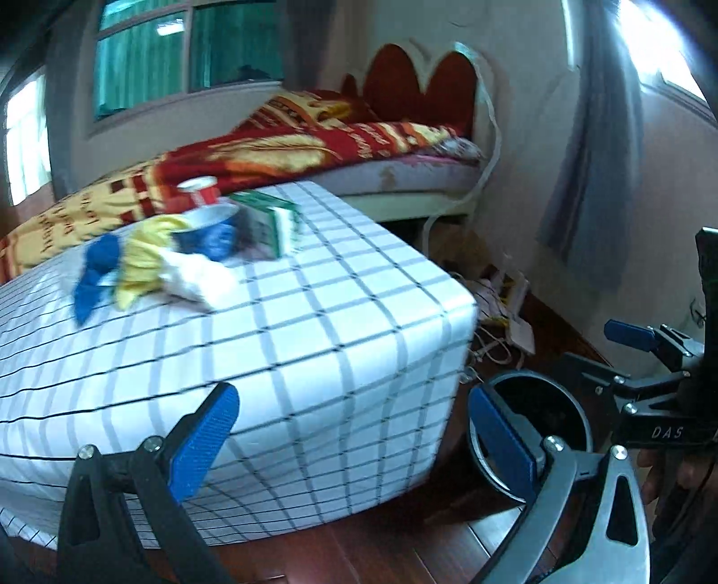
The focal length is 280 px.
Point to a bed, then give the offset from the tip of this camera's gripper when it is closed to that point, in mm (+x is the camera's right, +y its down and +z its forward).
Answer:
(340, 143), offset (-27, -467, 513)

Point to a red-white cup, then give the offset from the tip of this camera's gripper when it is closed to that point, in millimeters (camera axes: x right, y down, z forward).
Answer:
(199, 191), offset (-206, -190, 179)

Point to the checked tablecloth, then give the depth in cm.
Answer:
[313, 324], 20.5 cm

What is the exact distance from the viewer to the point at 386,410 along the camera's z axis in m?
0.25

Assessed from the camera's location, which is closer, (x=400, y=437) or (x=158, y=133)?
(x=400, y=437)

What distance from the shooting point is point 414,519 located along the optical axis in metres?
0.40

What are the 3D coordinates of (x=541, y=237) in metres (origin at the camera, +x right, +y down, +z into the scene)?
(0.540, -0.192, 0.625)

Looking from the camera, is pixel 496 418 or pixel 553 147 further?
pixel 553 147

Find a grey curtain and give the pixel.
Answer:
[597,148]

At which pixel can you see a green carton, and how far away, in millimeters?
[269,220], 259 millimeters

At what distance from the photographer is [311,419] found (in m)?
0.19

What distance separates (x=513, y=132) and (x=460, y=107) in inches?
9.47

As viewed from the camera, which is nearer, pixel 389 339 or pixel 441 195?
pixel 389 339

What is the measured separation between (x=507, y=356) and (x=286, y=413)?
0.78 m

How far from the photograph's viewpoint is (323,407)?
18.6cm

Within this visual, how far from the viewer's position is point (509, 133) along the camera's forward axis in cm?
73.7

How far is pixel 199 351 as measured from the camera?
0.593 feet

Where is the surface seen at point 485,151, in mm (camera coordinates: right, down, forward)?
(509, -582, 827)

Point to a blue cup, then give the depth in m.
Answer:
(210, 229), 0.256 m

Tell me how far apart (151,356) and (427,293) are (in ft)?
0.79

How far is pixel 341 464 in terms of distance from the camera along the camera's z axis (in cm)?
27.3

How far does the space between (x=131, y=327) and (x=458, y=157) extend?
100.6 centimetres

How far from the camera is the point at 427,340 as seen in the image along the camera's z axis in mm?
211
